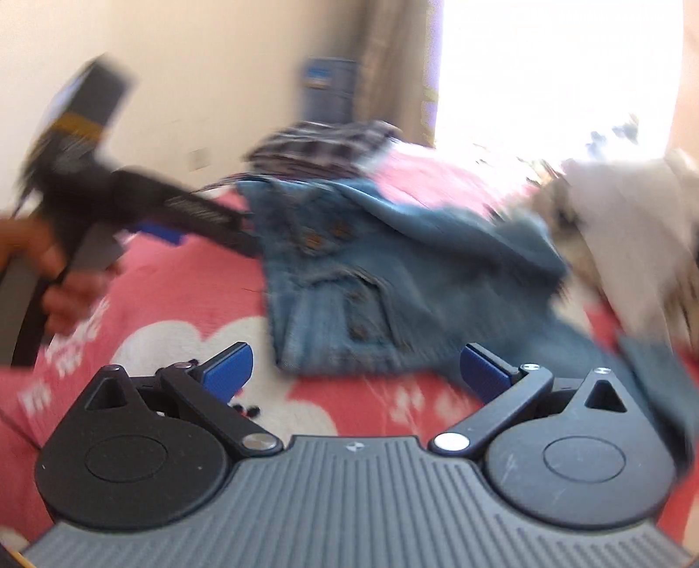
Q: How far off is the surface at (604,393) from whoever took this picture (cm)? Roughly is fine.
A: 7
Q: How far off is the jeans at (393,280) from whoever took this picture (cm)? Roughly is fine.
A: 32
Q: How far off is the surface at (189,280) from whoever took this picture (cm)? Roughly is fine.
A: 34
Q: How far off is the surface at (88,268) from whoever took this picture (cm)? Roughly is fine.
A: 16
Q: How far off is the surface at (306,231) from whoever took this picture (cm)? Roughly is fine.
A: 36
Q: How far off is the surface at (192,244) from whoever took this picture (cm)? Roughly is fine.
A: 39
